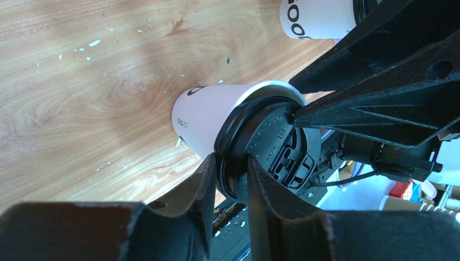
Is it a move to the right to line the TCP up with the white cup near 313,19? yes
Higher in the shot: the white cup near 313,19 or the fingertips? the white cup near 313,19
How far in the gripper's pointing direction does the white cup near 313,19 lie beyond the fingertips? 18.8 cm
